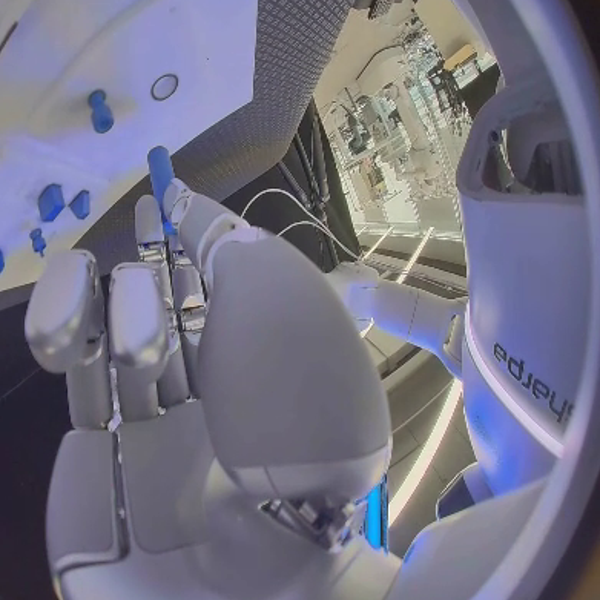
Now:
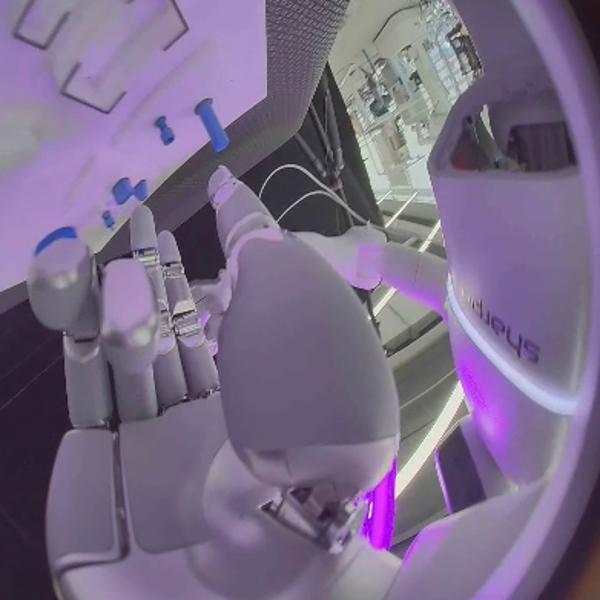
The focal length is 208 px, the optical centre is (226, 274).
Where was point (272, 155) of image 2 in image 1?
[253, 183]
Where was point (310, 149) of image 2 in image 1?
[295, 179]
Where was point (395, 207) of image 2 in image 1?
[370, 242]
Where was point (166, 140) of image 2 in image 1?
[99, 123]
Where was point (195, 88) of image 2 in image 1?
[151, 55]
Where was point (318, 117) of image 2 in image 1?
[303, 147]
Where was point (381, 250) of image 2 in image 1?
[374, 288]
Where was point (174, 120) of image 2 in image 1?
[118, 102]
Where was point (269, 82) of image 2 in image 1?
[257, 77]
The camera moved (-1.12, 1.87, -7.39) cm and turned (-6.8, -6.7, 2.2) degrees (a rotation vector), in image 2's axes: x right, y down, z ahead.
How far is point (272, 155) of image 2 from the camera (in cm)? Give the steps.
In image 1: (253, 183)
Lens distortion: too large to triangulate
Depth ~ 68.6 cm
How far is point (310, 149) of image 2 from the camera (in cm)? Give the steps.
In image 1: (295, 179)
Lens distortion: too large to triangulate
Depth ~ 63.3 cm
